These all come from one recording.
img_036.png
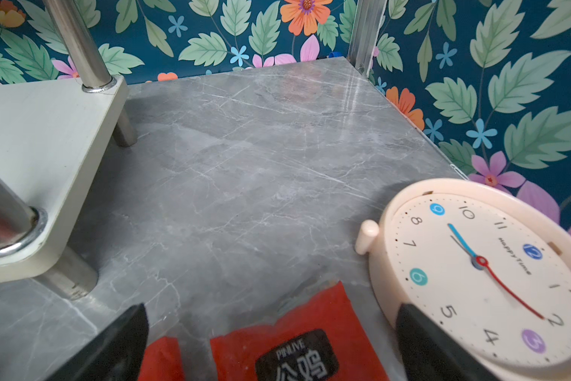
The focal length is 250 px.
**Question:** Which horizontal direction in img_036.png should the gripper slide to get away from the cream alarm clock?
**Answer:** Left

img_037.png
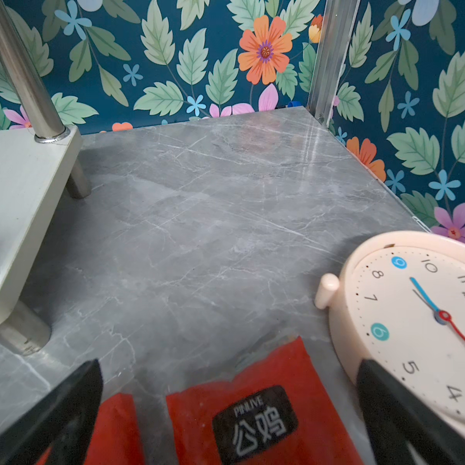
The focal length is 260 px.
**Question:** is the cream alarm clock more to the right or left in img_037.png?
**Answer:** Right

